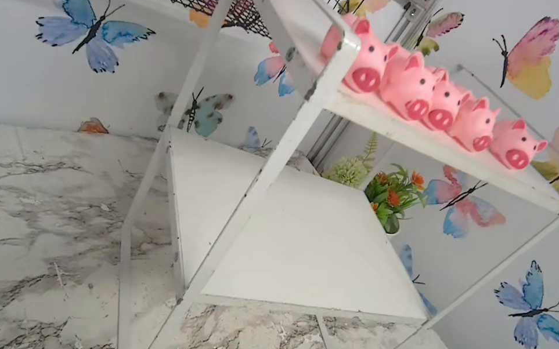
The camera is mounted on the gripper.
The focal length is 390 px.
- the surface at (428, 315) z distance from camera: 43 cm
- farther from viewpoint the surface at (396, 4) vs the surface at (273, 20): the surface at (396, 4)
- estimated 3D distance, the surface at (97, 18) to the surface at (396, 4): 53 cm
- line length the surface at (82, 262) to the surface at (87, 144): 20 cm
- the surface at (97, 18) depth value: 49 cm
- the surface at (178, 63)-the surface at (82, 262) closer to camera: the surface at (82, 262)
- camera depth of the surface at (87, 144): 57 cm
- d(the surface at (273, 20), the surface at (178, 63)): 39 cm
